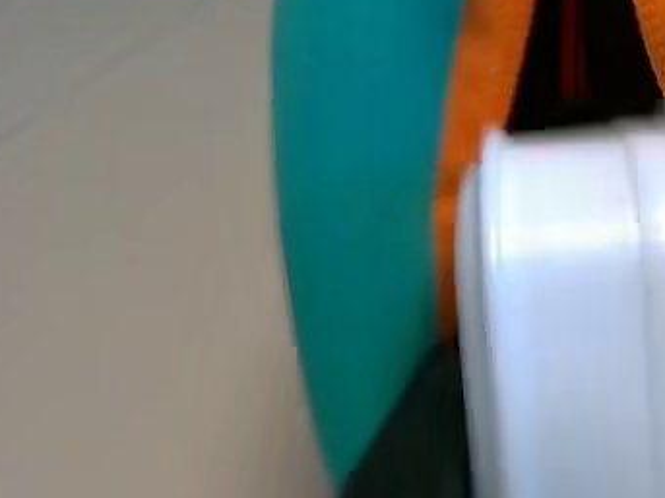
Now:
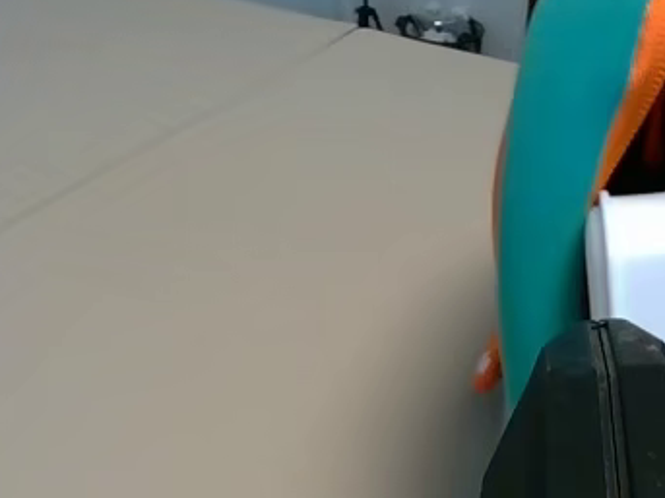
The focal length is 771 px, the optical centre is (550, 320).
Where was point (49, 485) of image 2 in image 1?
out of view
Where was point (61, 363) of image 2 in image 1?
out of view
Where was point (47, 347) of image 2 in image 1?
out of view
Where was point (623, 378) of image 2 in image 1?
on the gripper
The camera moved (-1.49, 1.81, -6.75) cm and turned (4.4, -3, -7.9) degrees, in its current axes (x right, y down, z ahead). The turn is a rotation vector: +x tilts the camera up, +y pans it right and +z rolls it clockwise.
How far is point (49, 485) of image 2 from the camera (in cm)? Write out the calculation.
Same point in image 1: out of view, so can't triangulate
Estimated depth ≈ 30.8 cm
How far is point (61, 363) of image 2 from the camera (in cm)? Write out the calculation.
Same point in image 1: out of view, so can't triangulate
Estimated depth ≈ 36.1 cm
